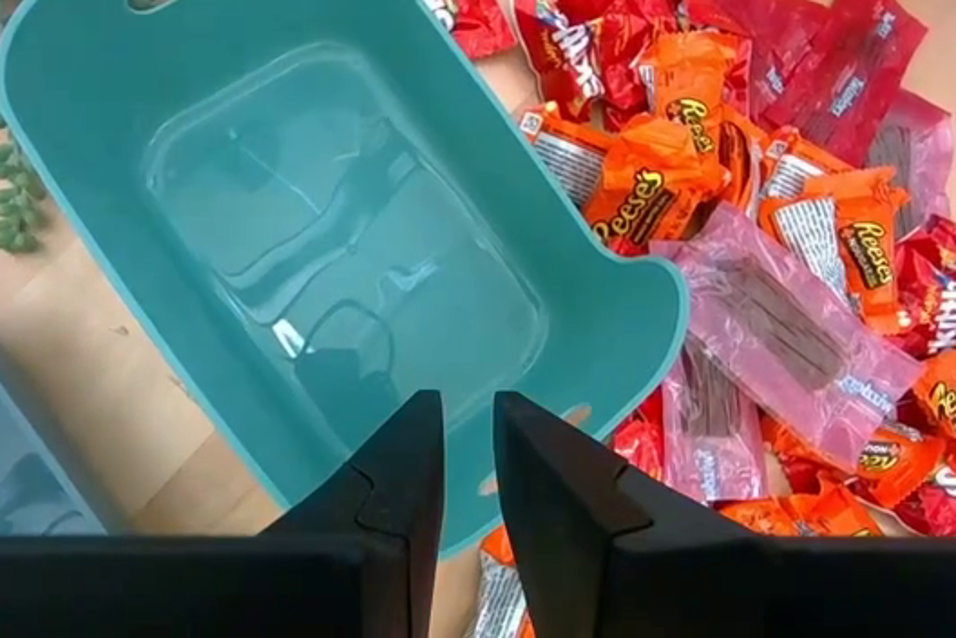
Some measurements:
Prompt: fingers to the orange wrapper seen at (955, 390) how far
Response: I estimate 285 millimeters.

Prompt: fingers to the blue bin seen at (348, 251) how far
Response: I estimate 155 millimeters.

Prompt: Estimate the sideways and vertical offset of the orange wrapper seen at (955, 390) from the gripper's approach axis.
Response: Move the gripper 236 millimeters right and 68 millimeters down.

